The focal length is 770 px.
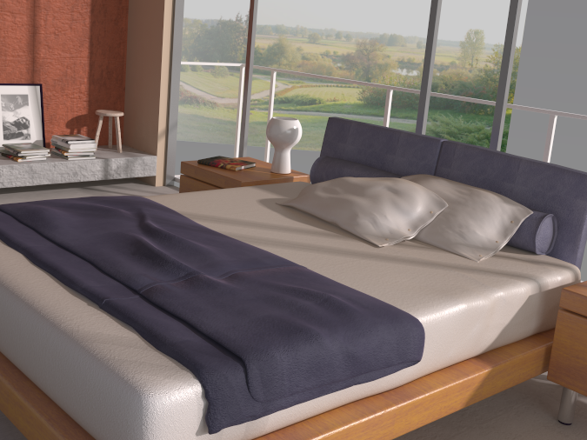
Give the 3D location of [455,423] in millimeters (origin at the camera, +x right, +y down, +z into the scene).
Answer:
(638, 800, 3104)

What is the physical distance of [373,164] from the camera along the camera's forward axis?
4.32 m

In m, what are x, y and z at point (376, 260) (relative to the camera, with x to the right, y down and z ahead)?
(0.34, 0.16, 3.17)

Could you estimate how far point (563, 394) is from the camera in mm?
3163

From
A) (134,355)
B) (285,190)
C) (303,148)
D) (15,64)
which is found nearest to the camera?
(134,355)

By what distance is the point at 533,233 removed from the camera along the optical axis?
3.43 m

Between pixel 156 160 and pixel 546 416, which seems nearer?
pixel 546 416

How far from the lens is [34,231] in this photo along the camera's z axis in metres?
3.09

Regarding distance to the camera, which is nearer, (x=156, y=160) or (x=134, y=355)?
(x=134, y=355)

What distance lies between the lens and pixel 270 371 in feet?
7.06

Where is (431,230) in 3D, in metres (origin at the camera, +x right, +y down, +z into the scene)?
(0.62, 0.05, 3.50)

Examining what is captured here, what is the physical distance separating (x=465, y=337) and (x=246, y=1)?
2101 cm

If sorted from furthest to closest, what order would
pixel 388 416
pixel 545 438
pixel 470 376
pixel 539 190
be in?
pixel 539 190, pixel 545 438, pixel 470 376, pixel 388 416

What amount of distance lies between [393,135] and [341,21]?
765 inches

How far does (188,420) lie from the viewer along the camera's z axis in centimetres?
202

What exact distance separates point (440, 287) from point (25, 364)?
4.90 ft

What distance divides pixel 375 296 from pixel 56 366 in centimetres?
112

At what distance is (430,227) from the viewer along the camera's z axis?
11.5ft

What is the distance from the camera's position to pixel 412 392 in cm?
264

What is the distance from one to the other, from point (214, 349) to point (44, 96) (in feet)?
15.8

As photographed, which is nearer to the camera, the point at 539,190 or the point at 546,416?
the point at 546,416

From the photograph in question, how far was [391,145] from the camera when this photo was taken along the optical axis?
4.24 metres

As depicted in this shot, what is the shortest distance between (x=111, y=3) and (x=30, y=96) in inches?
43.2
